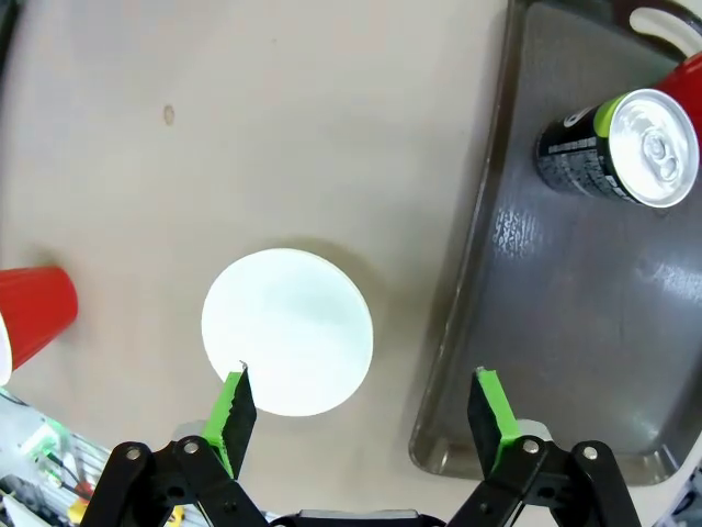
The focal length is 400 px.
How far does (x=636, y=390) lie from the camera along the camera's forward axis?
268 mm

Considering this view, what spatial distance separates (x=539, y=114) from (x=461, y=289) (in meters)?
0.133

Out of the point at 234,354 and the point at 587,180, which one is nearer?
the point at 587,180

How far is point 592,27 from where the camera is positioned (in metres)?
0.212

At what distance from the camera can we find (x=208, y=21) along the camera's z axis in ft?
0.815

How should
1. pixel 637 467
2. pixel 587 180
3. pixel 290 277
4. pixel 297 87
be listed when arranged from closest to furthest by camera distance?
pixel 587 180 → pixel 290 277 → pixel 297 87 → pixel 637 467

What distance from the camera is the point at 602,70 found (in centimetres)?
21.9

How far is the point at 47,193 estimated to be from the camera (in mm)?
301

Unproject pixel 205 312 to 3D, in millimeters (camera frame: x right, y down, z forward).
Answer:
(-95, 26, 245)

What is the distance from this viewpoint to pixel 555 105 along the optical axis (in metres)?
0.231

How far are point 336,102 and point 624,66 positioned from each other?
8.54 inches

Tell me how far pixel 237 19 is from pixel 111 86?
4.96 inches

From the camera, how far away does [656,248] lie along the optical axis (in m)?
0.240

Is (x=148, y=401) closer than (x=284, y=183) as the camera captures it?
No

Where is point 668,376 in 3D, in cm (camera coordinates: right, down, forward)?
(27.8, 9.1, 26.1)

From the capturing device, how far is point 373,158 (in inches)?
10.17

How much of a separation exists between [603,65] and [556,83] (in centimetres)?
4.5

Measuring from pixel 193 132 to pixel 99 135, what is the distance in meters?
0.100

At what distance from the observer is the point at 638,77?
0.214 metres

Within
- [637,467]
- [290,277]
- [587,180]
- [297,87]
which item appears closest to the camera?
[587,180]

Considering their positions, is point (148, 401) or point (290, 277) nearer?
point (290, 277)

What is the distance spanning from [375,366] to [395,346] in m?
0.022

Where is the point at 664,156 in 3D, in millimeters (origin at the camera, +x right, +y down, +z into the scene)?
(133, -49, 127)
